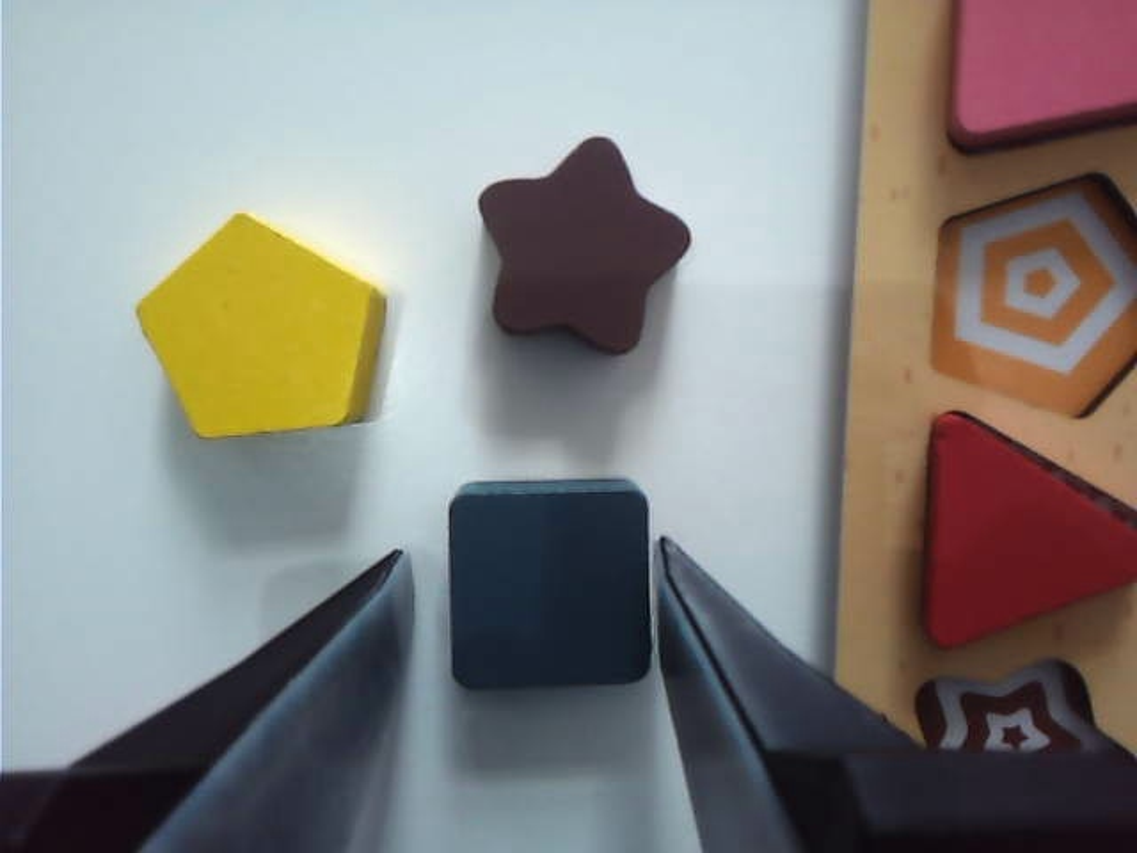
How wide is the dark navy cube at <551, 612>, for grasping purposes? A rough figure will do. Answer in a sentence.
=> In reality, the dark navy cube at <551, 612> is 3 cm wide.
